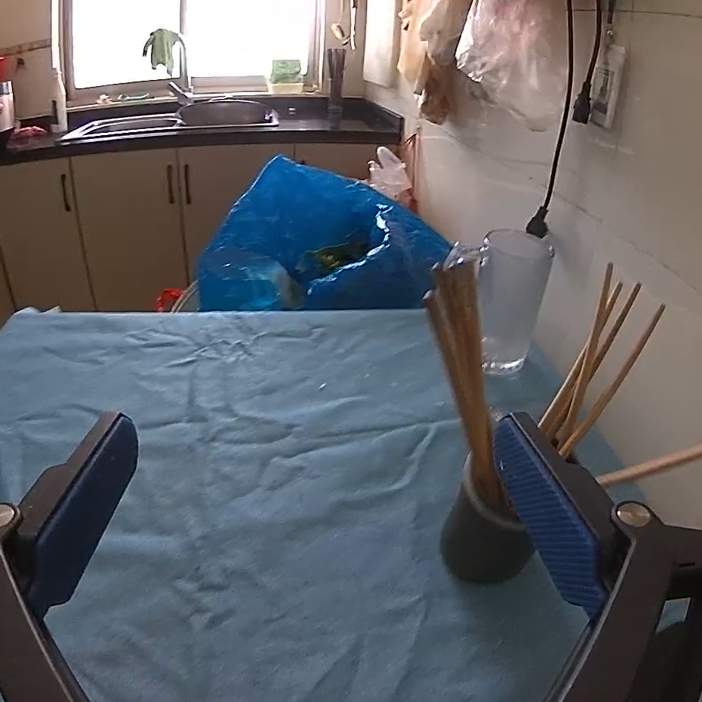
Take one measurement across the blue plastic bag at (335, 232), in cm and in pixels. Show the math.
Actual span ~ 38.6 cm
Opposite edges: (216, 233), (435, 232)
Apparent span = sqrt((435 - 216)**2 + (233 - 232)**2) = 219 px
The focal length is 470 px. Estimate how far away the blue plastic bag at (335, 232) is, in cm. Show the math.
Depth = focal length * actual span / apparent span = 470 * 38.6 / 219 = 82.8 cm
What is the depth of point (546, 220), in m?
0.694
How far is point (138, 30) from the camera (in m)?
1.697
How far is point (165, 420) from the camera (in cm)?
41.9
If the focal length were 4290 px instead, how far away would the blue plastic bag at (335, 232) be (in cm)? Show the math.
Depth = focal length * actual span / apparent span = 4290 * 38.6 / 219 = 756.1 cm
